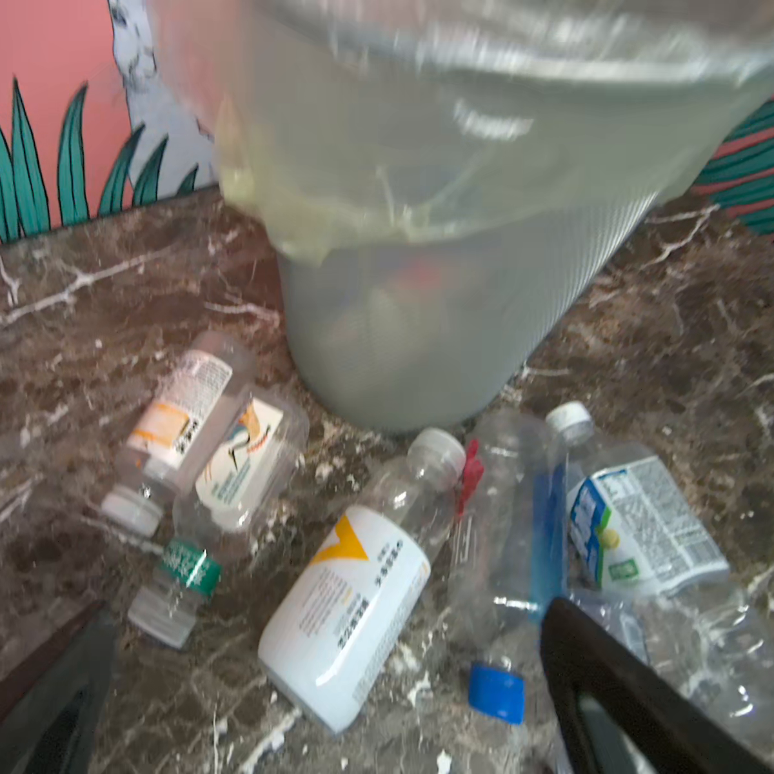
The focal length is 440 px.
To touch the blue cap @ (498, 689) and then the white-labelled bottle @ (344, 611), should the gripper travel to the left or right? left
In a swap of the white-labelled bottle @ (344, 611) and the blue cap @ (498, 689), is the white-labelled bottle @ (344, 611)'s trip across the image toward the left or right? right
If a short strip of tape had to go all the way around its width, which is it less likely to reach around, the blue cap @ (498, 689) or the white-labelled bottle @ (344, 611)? the white-labelled bottle
